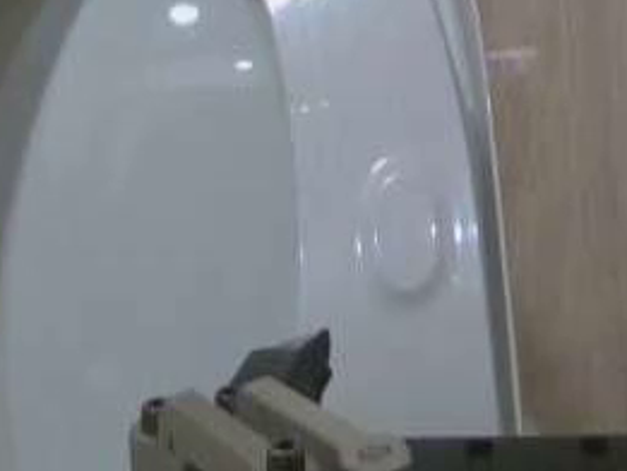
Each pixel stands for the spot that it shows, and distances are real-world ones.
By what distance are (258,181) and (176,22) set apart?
0.082 m

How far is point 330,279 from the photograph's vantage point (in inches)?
13.21

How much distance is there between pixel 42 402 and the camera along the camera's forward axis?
0.414 metres

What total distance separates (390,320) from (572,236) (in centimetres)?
32.3

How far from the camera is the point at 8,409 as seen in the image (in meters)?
0.419

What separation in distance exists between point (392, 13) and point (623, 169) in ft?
1.040

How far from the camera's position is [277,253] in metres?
0.397

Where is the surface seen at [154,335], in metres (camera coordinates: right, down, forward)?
(-0.073, 0.034, 0.411)

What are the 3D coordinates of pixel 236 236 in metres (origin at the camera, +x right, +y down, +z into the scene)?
(-0.035, -0.001, 0.404)

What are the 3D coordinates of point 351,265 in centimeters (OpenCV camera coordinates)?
(1.7, 0.9, 33.3)

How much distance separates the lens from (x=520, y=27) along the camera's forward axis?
61.2 centimetres

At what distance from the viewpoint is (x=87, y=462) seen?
41.3cm

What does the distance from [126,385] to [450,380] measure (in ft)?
0.560

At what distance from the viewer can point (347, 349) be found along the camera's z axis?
0.330 m

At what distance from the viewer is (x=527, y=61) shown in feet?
2.000

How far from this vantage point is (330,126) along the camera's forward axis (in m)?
0.348
